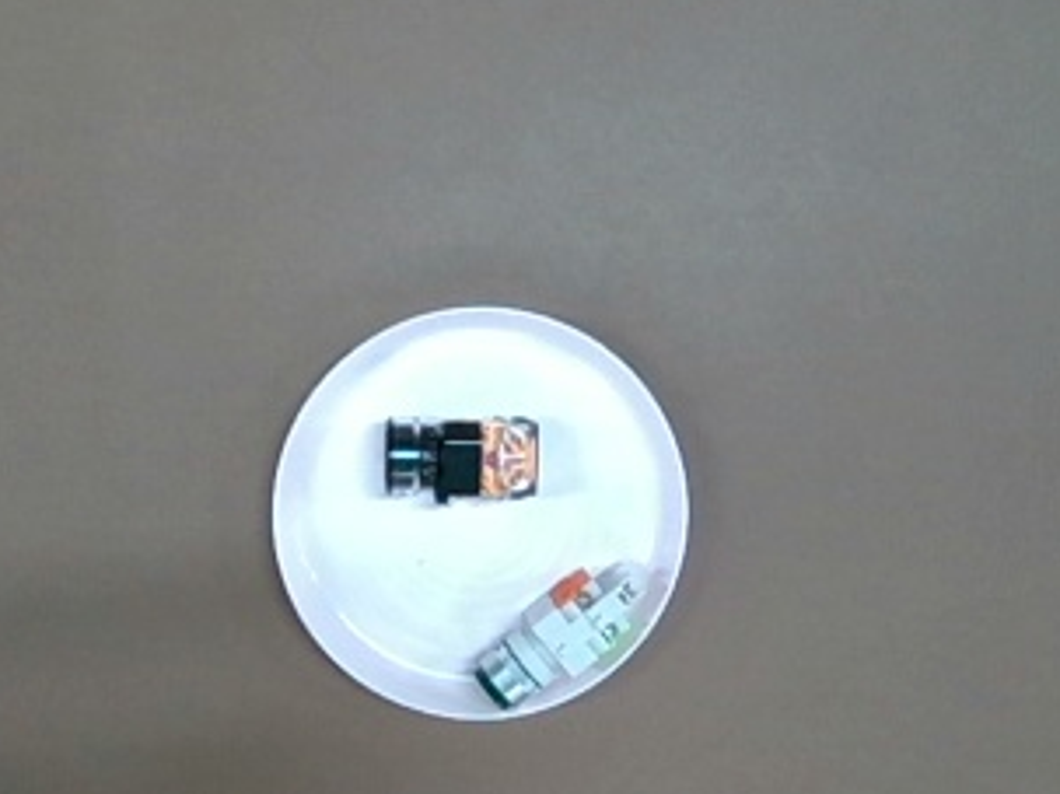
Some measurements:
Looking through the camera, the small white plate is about 0.62 metres away.
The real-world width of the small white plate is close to 0.18 metres.
